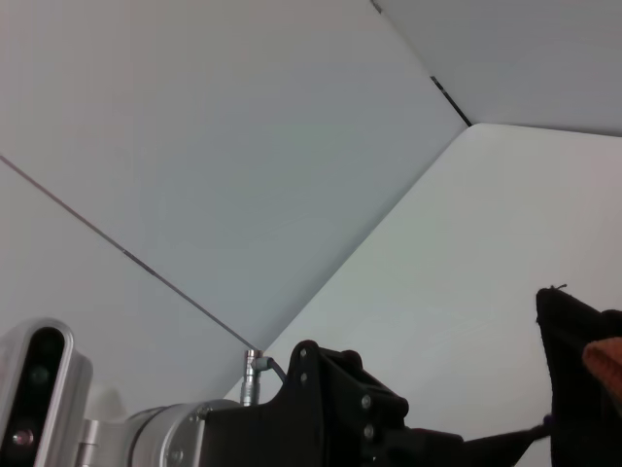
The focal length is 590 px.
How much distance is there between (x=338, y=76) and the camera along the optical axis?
28.60 inches

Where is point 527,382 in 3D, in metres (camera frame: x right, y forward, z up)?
(0.156, 0.442, -0.110)

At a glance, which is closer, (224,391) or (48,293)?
(48,293)

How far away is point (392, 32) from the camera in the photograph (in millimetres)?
738

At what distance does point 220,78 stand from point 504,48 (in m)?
0.309

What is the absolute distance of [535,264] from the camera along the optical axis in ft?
1.692

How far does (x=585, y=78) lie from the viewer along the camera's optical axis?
536 millimetres

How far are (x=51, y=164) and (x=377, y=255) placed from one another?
37.6 cm

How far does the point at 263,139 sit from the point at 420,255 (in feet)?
0.767

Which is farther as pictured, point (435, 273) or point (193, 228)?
point (193, 228)

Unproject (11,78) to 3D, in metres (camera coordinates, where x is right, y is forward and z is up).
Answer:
(-0.308, 0.596, 0.157)

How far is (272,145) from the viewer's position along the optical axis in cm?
71.6

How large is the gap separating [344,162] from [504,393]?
0.387 meters

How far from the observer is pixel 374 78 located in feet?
2.445

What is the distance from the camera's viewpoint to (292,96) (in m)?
0.710

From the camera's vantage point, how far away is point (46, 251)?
2.140 feet

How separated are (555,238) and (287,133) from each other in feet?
1.117

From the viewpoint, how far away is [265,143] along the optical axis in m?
0.712

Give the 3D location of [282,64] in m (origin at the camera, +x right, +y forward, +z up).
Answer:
(-0.042, 0.696, 0.200)

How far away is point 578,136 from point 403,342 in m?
0.270

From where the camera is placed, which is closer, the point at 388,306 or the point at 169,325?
the point at 388,306
